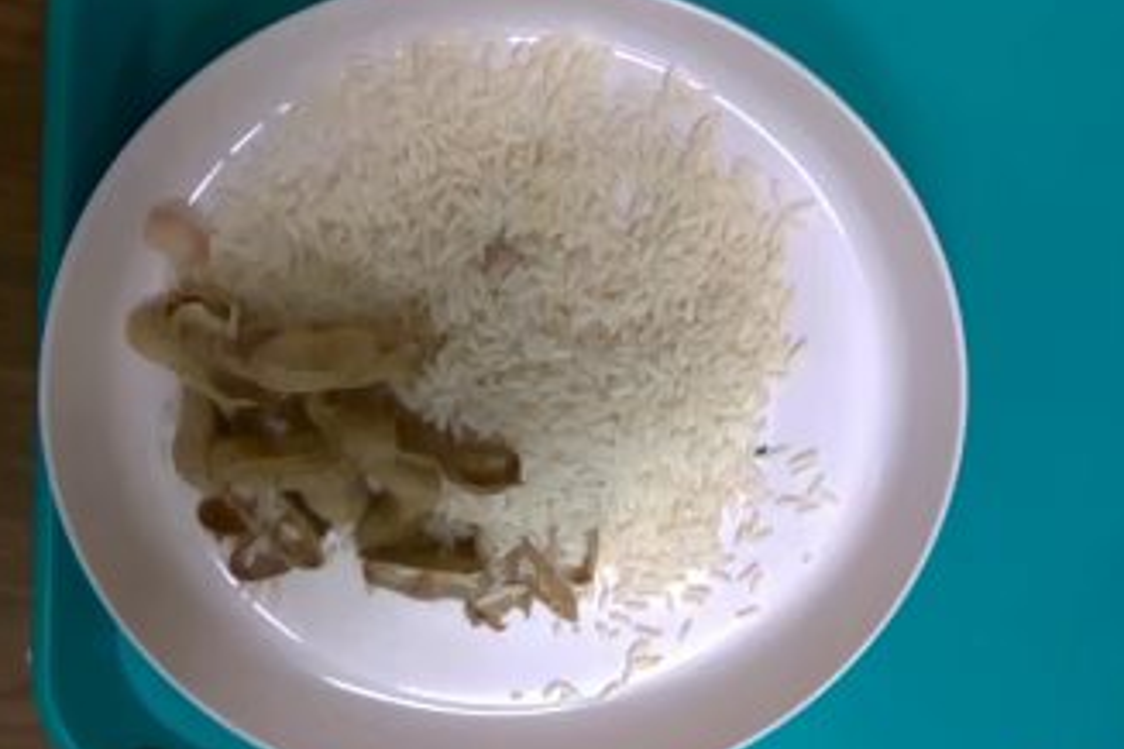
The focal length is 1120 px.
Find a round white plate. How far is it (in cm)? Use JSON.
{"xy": [434, 709], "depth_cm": 26.9}
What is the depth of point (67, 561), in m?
0.244
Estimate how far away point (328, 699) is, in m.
0.261
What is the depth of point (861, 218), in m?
0.227
